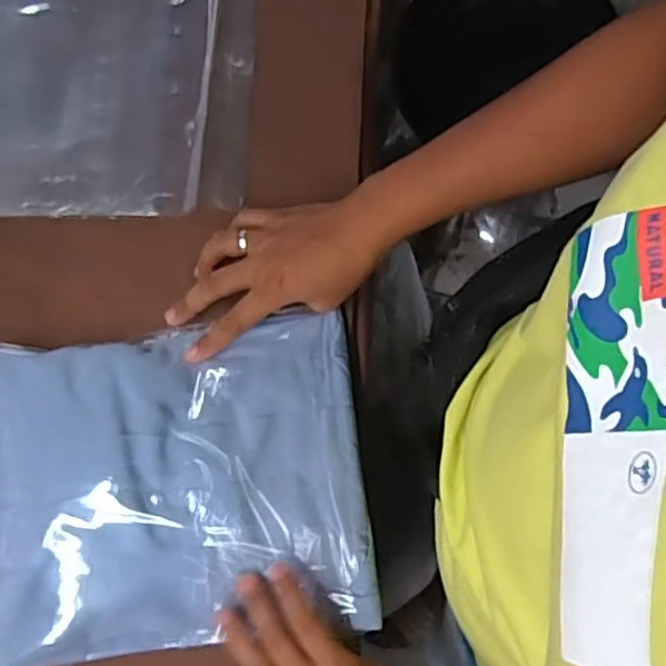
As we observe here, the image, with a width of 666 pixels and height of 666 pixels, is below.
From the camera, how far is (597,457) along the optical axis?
231mm

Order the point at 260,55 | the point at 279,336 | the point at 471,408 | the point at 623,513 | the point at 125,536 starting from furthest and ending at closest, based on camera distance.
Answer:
the point at 260,55, the point at 279,336, the point at 125,536, the point at 471,408, the point at 623,513

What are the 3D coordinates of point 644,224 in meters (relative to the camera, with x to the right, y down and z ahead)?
(0.107, -0.037, 0.239)

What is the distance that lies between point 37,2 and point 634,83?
1.553 ft

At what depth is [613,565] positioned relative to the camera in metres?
0.207

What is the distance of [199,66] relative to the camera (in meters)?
0.580

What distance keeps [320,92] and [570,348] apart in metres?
0.389

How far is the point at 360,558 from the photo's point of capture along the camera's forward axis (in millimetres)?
456

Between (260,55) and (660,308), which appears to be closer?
(660,308)

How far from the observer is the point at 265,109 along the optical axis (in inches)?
22.35

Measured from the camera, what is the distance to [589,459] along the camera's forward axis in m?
0.233

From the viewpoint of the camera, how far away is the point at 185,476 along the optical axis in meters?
0.458

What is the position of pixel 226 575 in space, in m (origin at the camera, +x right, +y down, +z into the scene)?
(-0.069, 0.158, 0.449)

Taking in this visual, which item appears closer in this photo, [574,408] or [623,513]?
[623,513]

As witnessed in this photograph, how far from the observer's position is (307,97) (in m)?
0.571

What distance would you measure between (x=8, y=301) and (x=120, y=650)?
26.1cm

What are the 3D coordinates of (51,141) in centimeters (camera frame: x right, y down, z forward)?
(-22.2, -15.0, 56.5)

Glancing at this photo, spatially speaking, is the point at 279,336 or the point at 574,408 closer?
the point at 574,408

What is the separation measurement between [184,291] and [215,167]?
0.105 m

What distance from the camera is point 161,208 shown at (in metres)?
0.544

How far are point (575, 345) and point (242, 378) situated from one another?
0.937 ft

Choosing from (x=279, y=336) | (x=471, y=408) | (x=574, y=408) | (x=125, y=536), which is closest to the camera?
(x=574, y=408)
